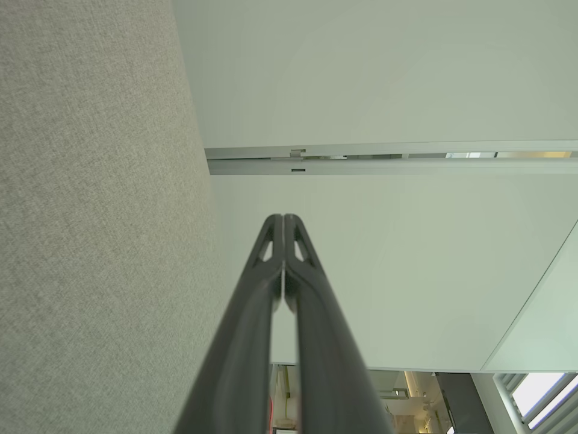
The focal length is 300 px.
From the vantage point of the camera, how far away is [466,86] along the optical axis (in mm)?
581

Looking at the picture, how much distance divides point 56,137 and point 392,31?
587 mm

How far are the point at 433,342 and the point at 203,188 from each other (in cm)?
106.8

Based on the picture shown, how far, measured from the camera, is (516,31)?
1.700 feet

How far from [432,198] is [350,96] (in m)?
0.334

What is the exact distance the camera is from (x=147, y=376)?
9.50 inches

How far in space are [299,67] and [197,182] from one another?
37.2 centimetres

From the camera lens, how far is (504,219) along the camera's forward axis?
0.754m

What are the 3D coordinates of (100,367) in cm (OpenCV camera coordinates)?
(-12.7, 10.2, 19.0)

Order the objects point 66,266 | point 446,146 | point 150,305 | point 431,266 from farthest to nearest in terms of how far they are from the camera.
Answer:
point 431,266
point 446,146
point 150,305
point 66,266

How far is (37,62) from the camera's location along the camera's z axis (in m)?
0.141

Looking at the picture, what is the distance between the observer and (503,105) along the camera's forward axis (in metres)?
0.600

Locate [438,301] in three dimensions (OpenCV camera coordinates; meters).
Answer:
(0.476, 0.267, 0.956)

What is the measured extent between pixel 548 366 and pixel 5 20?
1635 millimetres

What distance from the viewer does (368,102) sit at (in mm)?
617

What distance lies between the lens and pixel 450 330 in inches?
40.66

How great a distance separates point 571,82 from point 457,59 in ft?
0.789

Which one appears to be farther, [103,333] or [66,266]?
[103,333]

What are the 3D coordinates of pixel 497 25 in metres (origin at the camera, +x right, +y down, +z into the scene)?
(0.376, -0.346, 0.515)

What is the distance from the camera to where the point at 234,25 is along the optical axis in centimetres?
54.4

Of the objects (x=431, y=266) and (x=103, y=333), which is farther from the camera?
(x=431, y=266)

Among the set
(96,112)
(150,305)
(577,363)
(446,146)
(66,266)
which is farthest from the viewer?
(577,363)

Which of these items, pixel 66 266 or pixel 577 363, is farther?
pixel 577 363
